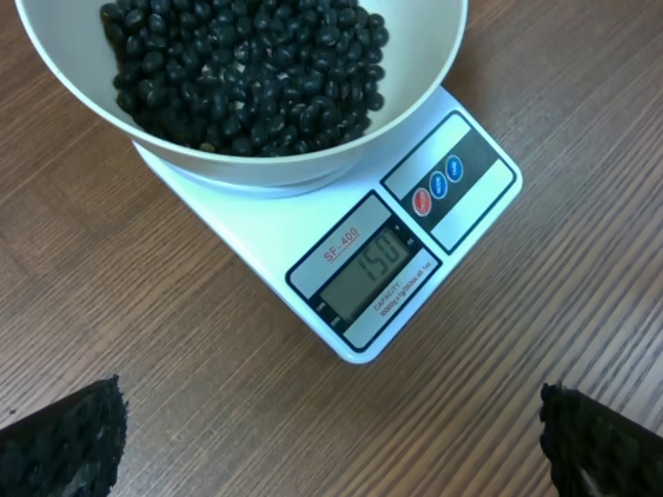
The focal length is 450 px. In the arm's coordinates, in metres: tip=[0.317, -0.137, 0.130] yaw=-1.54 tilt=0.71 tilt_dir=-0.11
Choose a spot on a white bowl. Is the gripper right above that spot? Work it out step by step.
White bowl: at (61, 21)
Going straight down, the gripper lands at: (308, 380)
Offset right in the picture ≈ -0.102 m
Offset up in the picture ≈ 0.133 m
Picture right, in the arm's axes = (cos(yaw), sin(yaw)) = (cos(-1.54), sin(-1.54)) = (0.031, -1.000)
Picture up, in the arm's axes = (-sin(yaw), cos(yaw)) = (1.000, 0.031)
Move = offset right × picture right + offset up × picture up = -0.102 × (0.031, -1.000) + 0.133 × (1.000, 0.031) = (0.130, 0.106) m
Goal = tip + move = (0.317, -0.137) + (0.130, 0.106) = (0.447, -0.031) m
Distance to move = √(0.130² + 0.106²) = 0.168 m
Lined up (within 0.02 m)? 0.168 ≥ 0.02, so no
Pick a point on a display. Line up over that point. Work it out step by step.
Display: at (380, 260)
Going straight down, the gripper lands at: (308, 380)
Offset right in the picture ≈ 0.035 m
Offset up in the picture ≈ 0.062 m
Picture right, in the arm's axes = (cos(yaw), sin(yaw)) = (cos(-1.54), sin(-1.54)) = (0.031, -1.000)
Picture up, in the arm's axes = (-sin(yaw), cos(yaw)) = (1.000, 0.031)
Move = offset right × picture right + offset up × picture up = 0.035 × (0.031, -1.000) + 0.062 × (1.000, 0.031) = (0.063, -0.033) m
Goal = tip + move = (0.317, -0.137) + (0.063, -0.033) = (0.380, -0.170) m
Distance to move = √(0.063² + (-0.033)²) = 0.071 m
Lined up before the move (within 0.02 m)? 0.071 ≥ 0.02, so no
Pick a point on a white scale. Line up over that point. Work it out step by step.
White scale: at (357, 246)
Going straight down, the gripper lands at: (308, 380)
Offset right in the picture ≈ 0.022 m
Offset up in the picture ≈ 0.068 m
Picture right, in the arm's axes = (cos(yaw), sin(yaw)) = (cos(-1.54), sin(-1.54)) = (0.031, -1.000)
Picture up, in the arm's axes = (-sin(yaw), cos(yaw)) = (1.000, 0.031)
Move = offset right × picture right + offset up × picture up = 0.022 × (0.031, -1.000) + 0.068 × (1.000, 0.031) = (0.069, -0.020) m
Goal = tip + move = (0.317, -0.137) + (0.069, -0.020) = (0.386, -0.157) m
Distance to move = √(0.069² + (-0.020)²) = 0.072 m
Lined up before the move (within 0.02 m)? 0.072 ≥ 0.02, so no
